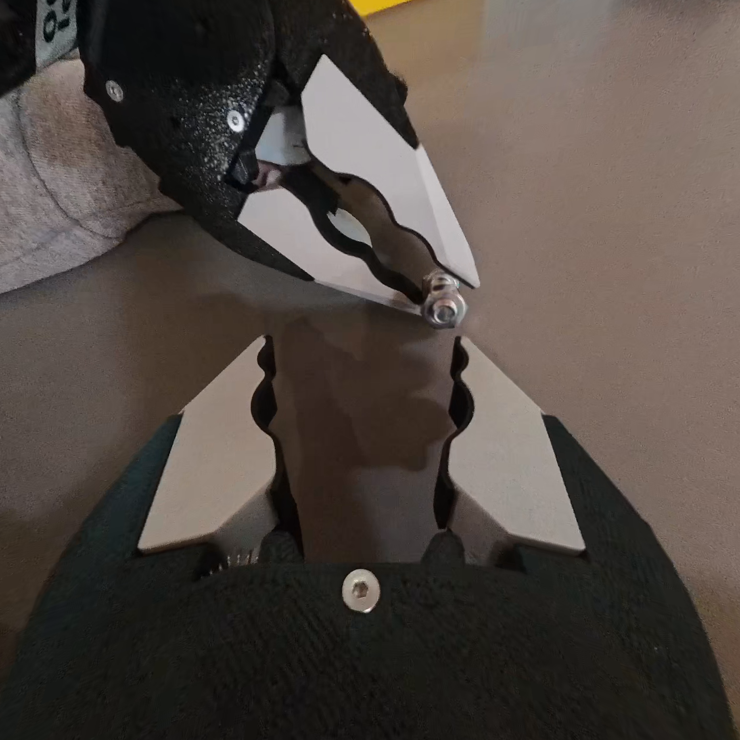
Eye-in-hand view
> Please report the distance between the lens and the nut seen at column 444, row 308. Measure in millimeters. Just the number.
128
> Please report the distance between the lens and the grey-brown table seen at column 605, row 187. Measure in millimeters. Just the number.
179
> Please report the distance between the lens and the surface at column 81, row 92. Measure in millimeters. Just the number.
163
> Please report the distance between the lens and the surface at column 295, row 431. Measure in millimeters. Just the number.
161
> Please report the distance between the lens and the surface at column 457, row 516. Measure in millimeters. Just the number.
73
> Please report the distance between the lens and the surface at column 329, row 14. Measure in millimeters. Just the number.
95
